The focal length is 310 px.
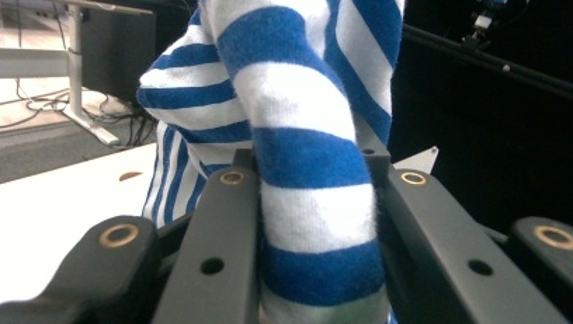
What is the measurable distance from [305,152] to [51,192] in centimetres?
52.1

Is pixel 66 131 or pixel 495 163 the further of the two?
pixel 66 131

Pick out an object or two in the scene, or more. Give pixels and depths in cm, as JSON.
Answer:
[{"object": "striped cloth", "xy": [304, 135], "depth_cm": 6.8}]

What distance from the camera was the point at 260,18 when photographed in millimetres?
72

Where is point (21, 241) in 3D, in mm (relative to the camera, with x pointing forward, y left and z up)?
(364, 321, -97)

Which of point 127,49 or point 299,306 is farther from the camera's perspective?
point 127,49

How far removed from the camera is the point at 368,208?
73 millimetres

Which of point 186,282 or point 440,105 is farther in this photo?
point 440,105

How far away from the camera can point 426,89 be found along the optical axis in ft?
3.964

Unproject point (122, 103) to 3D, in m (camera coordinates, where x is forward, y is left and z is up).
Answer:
(2.369, 1.281, 0.462)

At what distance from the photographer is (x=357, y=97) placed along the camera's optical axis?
0.113m

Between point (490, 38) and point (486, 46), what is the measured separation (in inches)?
1.10

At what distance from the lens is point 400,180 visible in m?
0.081

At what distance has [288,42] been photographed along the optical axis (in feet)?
0.235

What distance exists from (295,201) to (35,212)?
488 mm

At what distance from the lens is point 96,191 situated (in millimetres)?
480

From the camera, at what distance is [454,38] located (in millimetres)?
1085

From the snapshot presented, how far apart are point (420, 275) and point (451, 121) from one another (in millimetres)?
1310
